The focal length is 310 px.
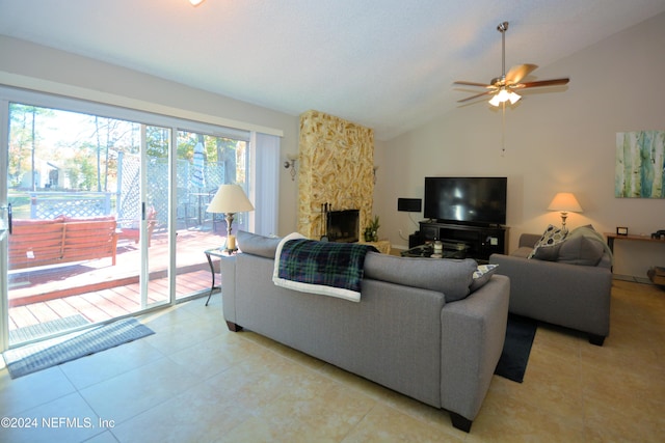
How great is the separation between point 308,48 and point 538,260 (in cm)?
310

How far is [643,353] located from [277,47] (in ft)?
13.6

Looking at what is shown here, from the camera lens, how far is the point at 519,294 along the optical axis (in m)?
2.93

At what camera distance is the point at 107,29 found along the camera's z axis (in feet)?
8.04

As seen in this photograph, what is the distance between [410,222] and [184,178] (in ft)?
15.1

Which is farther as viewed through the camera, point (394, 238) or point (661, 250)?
point (394, 238)

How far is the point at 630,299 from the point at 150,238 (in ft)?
18.0

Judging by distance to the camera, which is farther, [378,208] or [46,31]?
[378,208]

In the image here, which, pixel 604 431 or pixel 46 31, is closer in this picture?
pixel 604 431

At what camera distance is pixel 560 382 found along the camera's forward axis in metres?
2.08

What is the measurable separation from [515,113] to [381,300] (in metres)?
5.08

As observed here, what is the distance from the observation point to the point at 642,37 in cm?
434

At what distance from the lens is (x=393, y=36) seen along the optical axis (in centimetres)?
345

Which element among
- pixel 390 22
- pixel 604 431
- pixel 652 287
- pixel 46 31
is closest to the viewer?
pixel 604 431

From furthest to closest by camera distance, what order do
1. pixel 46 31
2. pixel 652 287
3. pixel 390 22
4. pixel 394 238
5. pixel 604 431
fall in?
1. pixel 394 238
2. pixel 652 287
3. pixel 390 22
4. pixel 46 31
5. pixel 604 431

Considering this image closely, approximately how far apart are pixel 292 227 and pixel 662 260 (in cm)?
531

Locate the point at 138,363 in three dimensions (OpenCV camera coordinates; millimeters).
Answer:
(-1388, 1020, 2252)

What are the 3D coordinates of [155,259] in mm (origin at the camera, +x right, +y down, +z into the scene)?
(-1905, 413, 3381)

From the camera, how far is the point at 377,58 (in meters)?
3.80

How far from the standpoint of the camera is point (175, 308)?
3330mm

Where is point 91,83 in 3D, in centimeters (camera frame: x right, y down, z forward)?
(-208, -119, 272)

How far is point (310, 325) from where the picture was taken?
2.19m

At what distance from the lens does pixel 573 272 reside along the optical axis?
264cm
